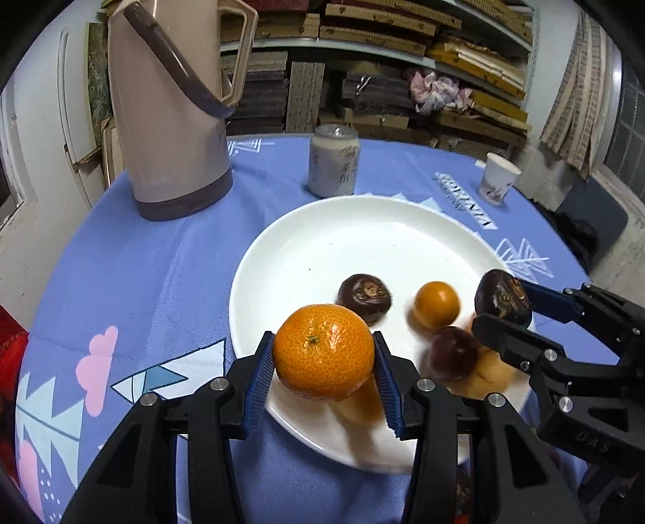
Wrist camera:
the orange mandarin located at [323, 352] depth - 9.4 centimetres.
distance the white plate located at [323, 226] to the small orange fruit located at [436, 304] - 13.3 centimetres.
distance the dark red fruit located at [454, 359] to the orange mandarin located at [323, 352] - 9.5 centimetres.
